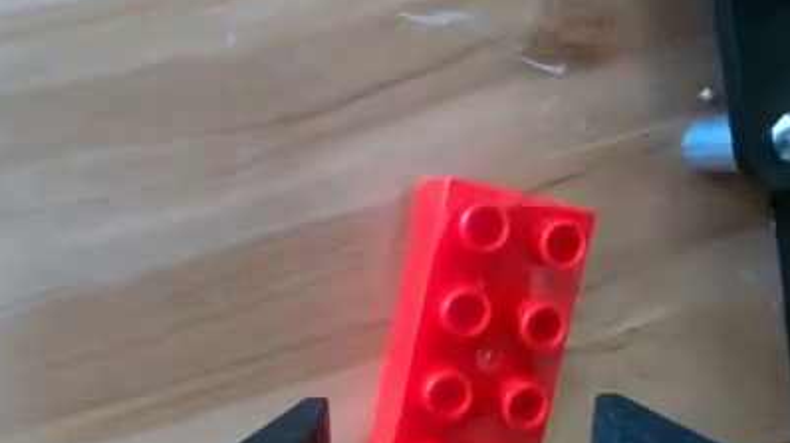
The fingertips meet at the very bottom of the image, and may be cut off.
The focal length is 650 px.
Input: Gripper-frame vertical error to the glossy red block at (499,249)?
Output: 2.2 centimetres up
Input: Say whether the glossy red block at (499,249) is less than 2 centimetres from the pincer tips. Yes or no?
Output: no
